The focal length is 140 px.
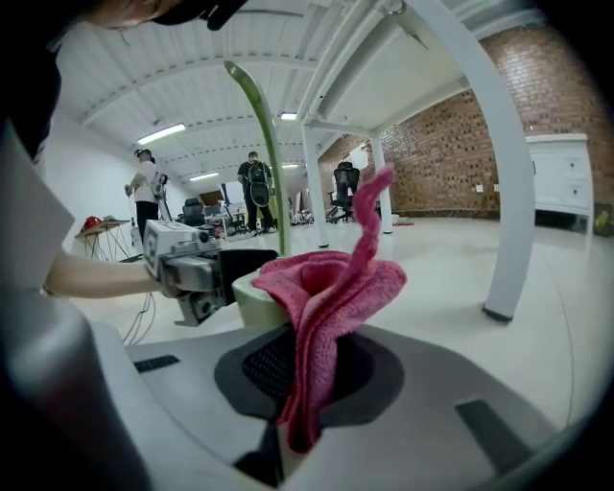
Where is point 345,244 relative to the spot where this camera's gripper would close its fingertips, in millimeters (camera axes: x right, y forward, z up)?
(201, 687, 56)

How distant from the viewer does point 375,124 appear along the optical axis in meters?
0.715

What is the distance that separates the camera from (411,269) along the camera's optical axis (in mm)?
351

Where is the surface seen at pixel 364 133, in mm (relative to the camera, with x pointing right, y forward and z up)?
(348, 779, 730)

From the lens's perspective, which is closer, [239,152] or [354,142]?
[354,142]

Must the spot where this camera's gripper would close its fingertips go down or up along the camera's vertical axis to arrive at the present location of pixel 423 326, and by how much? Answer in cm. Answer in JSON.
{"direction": "down", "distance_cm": 6.8}

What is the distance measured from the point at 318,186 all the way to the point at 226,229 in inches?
196.48

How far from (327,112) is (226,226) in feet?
17.108

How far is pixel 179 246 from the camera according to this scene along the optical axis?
0.151 meters

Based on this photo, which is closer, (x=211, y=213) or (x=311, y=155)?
(x=311, y=155)

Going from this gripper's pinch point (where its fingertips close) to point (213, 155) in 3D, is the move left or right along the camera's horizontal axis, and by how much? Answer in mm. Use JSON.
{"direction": "left", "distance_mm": 3380}

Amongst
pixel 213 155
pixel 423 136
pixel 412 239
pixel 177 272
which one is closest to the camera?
pixel 177 272

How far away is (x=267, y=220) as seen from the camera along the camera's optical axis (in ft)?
9.058

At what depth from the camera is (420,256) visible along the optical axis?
1.425 ft

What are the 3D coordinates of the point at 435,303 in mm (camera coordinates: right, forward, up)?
(222, 200, -106)

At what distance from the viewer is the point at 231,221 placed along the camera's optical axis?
451.2 cm

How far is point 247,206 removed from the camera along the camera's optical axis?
95.31 inches

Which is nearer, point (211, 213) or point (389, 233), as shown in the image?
point (389, 233)

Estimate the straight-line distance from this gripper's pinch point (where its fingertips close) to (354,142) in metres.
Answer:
4.181

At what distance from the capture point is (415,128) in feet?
5.462

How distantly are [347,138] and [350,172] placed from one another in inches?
70.30

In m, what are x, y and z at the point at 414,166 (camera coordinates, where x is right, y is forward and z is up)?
(1.740, 1.936, 1.315)

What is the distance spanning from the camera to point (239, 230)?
15.329 feet

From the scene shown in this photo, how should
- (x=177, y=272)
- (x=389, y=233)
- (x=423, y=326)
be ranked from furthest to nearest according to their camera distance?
(x=389, y=233) → (x=423, y=326) → (x=177, y=272)

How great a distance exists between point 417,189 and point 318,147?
426.2cm

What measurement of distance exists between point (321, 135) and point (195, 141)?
389.4cm

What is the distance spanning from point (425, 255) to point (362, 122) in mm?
832
